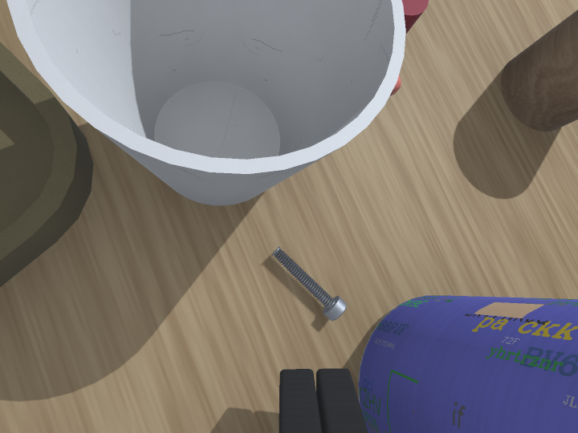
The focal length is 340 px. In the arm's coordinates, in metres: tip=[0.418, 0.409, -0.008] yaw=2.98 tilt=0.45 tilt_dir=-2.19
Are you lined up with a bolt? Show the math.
Bolt: pixel (329, 303)
Spot straight below the gripper: (298, 374)
Gap right in the image ≈ 0.012 m
Gap up in the image ≈ 0.027 m
Image right, in the arm's axes = (cos(yaw), sin(yaw)) = (cos(2.98), sin(2.98)) = (-0.987, 0.161)
Image up, in the arm's axes = (-sin(yaw), cos(yaw)) = (-0.161, -0.987)
Move = gap right * image right + gap up * image up = 0.012 * (-0.987, 0.161) + 0.027 * (-0.161, -0.987) = (-0.016, -0.025) m
Goal = tip + move = (0.418, 0.409) + (-0.016, -0.025) = (0.402, 0.384) m
Length of the move = sqrt((-0.016)^2 + (-0.025)^2) = 0.030 m
Lined up (within 0.02 m)? 0.030 >= 0.02, so no
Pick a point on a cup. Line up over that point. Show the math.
Cup: pixel (218, 81)
Spot straight below the gripper: (298, 374)
Gap right in the image ≈ -0.035 m
Gap up in the image ≈ 0.123 m
Image right, in the arm's axes = (cos(yaw), sin(yaw)) = (cos(2.98), sin(2.98)) = (-0.987, 0.161)
Image up, in the arm's axes = (-sin(yaw), cos(yaw)) = (-0.161, -0.987)
Move = gap right * image right + gap up * image up = -0.035 * (-0.987, 0.161) + 0.123 * (-0.161, -0.987) = (0.015, -0.127) m
Goal = tip + move = (0.418, 0.409) + (0.015, -0.127) = (0.433, 0.282) m
Length of the move = sqrt(0.015^2 + (-0.127)^2) = 0.128 m
Lined up before moving (within 0.02 m)? 0.128 >= 0.02, so no
